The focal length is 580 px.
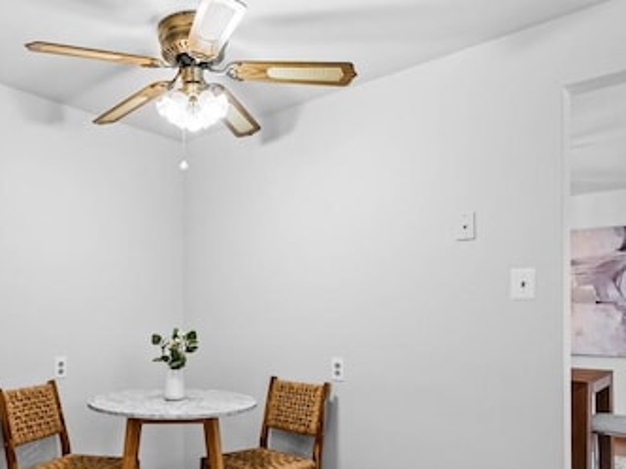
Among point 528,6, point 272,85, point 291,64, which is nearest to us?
point 291,64

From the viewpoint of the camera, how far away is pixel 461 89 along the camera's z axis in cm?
279

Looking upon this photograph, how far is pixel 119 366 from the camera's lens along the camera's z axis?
10.7 feet

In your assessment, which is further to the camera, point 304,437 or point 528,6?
point 304,437

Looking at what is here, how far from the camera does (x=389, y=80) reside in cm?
300

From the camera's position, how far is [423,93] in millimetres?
2895

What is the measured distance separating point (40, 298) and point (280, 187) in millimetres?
1453

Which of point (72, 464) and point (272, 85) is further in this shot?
point (272, 85)

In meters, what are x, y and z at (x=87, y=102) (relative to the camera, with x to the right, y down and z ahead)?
(-1.24, -0.72, 3.10)

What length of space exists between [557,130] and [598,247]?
12.3 ft

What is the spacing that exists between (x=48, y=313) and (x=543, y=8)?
2.62 m

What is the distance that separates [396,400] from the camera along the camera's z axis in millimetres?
2812

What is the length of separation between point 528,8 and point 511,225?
0.83 metres

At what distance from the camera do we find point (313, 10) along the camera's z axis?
231 centimetres

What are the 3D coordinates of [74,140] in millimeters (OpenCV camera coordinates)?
(-1342, -530, 3152)

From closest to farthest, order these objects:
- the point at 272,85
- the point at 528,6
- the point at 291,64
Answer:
the point at 291,64 → the point at 528,6 → the point at 272,85

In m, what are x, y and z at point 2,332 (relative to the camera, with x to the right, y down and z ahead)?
(-1.55, 0.49, 2.67)

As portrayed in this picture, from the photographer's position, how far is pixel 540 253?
8.26 feet

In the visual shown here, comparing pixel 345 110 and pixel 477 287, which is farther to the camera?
pixel 345 110

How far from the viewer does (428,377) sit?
273 cm

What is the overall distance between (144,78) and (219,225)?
1.06m

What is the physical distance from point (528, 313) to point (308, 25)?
4.80 feet

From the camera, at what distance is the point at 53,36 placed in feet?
7.70
